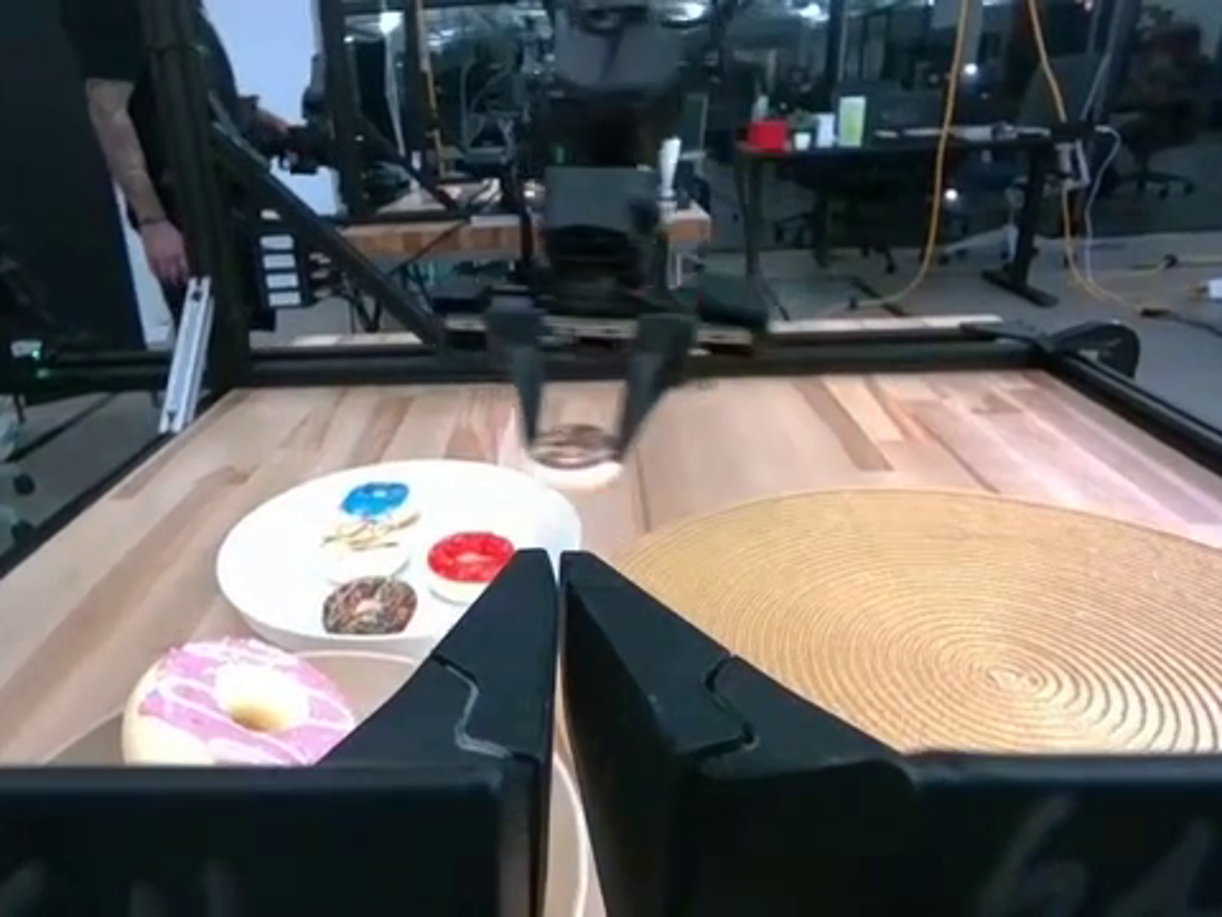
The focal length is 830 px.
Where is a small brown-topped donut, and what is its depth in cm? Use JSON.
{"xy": [372, 602], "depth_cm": 39.9}
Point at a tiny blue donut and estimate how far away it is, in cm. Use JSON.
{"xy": [378, 497], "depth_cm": 49.8}
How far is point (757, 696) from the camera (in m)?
0.07
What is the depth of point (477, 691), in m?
0.07
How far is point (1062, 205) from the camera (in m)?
4.01
